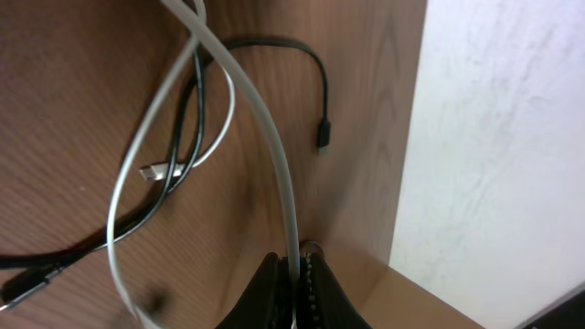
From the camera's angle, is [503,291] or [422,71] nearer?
[422,71]

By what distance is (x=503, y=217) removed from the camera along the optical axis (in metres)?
0.546

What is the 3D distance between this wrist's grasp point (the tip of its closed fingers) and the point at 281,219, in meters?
0.253

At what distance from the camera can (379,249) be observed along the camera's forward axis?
2.699 ft

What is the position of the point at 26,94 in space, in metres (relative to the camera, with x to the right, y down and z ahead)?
(-0.120, -0.032, 0.131)

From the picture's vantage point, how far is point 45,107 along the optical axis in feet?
0.451

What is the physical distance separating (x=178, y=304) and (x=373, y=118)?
0.325m

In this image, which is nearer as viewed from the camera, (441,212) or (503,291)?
(441,212)

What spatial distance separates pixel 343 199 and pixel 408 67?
0.219 metres

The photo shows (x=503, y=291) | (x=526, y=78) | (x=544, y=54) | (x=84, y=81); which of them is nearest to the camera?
(x=84, y=81)

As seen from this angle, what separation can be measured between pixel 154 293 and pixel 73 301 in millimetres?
62

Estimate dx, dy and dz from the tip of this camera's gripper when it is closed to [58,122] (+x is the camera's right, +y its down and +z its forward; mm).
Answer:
(-115, -55, 49)

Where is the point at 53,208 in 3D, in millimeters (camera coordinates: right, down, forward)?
(-131, 24, 159)

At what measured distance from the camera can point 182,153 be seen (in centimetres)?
20.6

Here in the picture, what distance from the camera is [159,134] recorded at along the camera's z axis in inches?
7.37

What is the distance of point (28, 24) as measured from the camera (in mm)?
122

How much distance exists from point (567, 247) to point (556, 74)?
330 mm

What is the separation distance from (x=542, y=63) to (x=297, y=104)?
12.00 inches

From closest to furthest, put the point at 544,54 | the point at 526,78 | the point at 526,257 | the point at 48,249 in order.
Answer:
the point at 48,249 < the point at 544,54 < the point at 526,78 < the point at 526,257

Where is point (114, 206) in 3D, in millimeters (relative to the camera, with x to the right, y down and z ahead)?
(-112, 25, 183)

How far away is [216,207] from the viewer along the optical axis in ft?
0.838

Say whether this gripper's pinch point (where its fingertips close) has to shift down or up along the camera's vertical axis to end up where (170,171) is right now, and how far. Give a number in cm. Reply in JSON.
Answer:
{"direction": "up", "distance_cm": 3.0}

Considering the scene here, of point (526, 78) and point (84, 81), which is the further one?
point (526, 78)

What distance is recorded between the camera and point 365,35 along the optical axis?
12.30 inches

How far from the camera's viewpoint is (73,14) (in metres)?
0.131

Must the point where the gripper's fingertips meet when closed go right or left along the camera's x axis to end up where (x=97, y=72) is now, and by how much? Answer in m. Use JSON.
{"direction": "left", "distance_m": 0.098}

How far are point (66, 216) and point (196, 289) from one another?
152 mm
